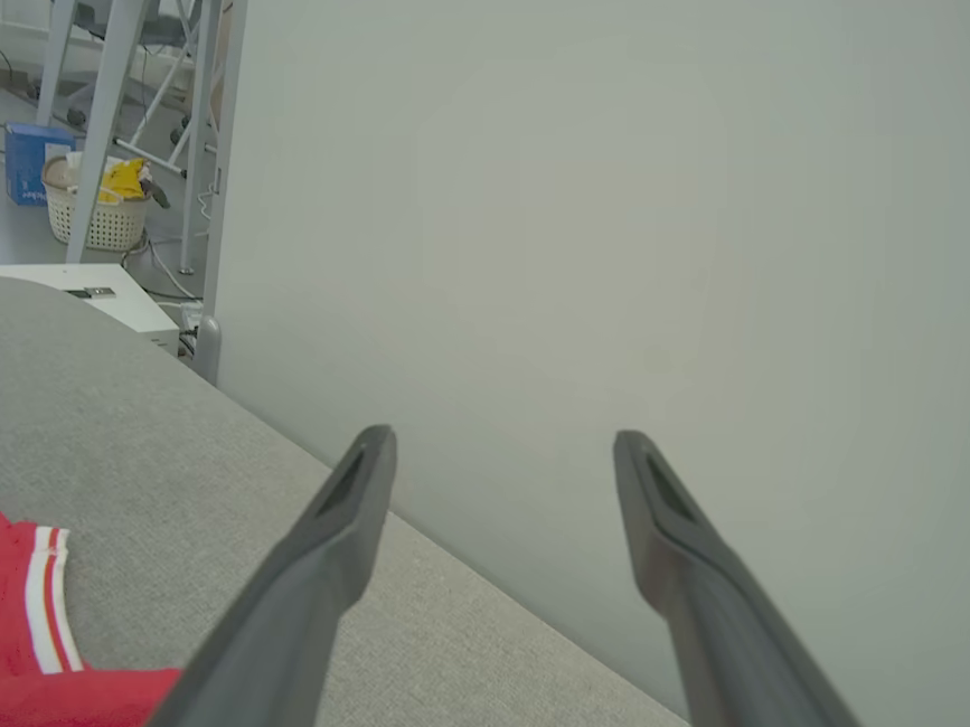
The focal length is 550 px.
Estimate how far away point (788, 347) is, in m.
0.414
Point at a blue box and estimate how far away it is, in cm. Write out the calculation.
Pixel: (38, 144)
Edge pixels: (35, 204), (40, 126)
Size in the image = √((40 - 35)² + (204 - 126)²) = 78 px
Physical size ≈ 20.9 cm
Depth = focal length × physical size / size in the image = 550 × 20.9 / 78 = 147.4 cm
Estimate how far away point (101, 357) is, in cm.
46.1
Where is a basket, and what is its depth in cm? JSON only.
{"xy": [118, 219], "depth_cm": 134.4}
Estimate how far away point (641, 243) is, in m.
0.450
